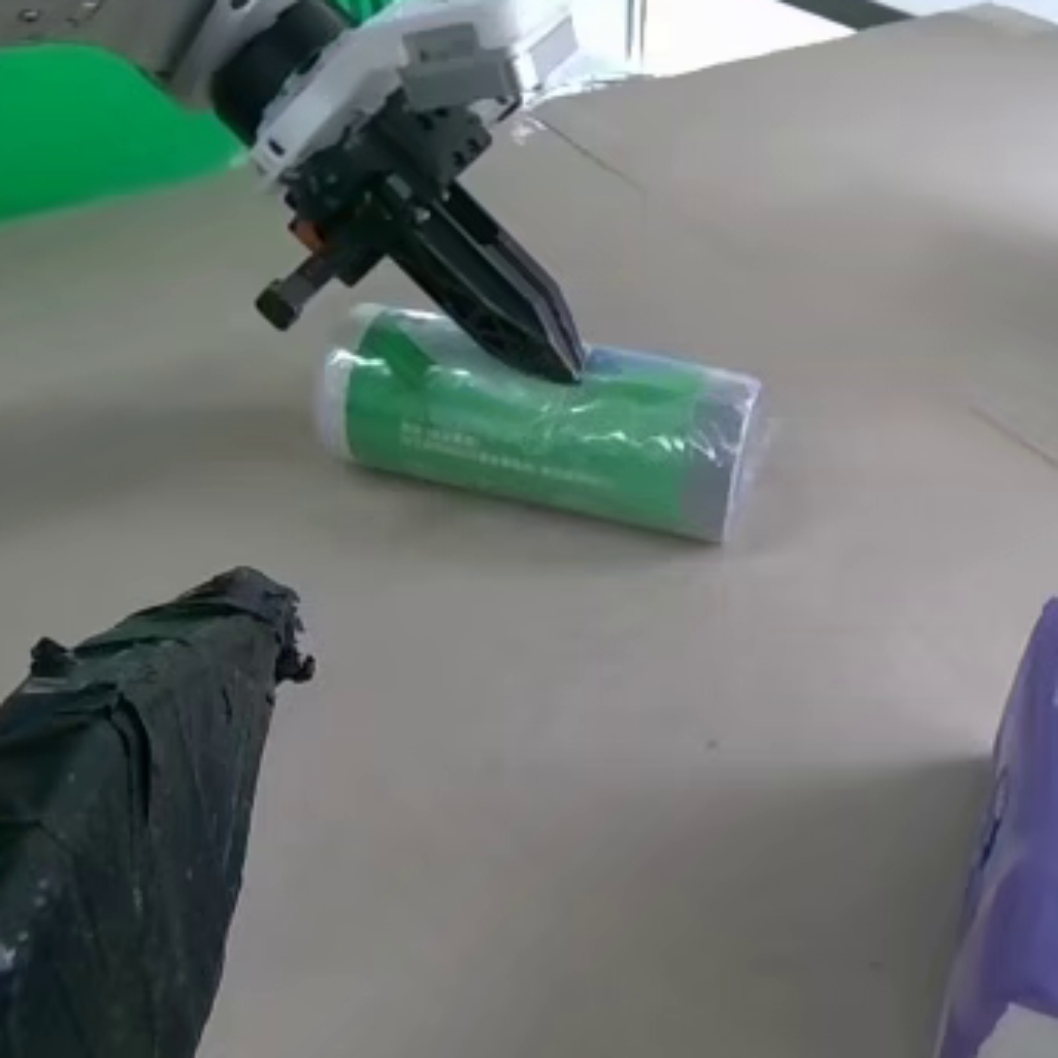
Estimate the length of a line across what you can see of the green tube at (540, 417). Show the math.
Physical size: about 13.8 cm
Edge pixels: (323, 371), (750, 463)
Size in the image = sqrt((750 - 323)^2 + (463 - 371)^2) = 437 px
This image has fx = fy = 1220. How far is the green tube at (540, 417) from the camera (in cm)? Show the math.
Distance from the camera = focal length * physical size / size in the image = 1220 * 13.8 / 437 = 38.5 cm
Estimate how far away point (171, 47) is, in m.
0.342
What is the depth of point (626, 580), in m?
0.367
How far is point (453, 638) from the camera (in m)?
0.344
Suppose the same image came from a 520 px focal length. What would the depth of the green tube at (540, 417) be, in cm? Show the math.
Distance from the camera = focal length * physical size / size in the image = 520 * 13.8 / 437 = 16.4 cm
